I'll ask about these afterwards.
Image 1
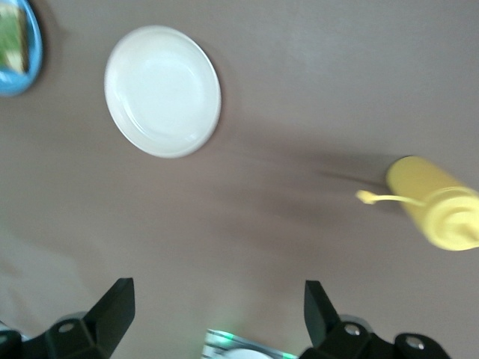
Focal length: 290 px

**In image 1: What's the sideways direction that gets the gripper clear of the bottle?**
left

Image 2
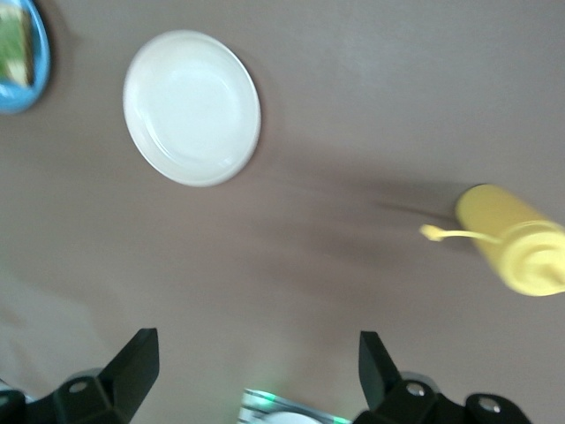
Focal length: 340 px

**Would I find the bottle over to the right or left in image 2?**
right

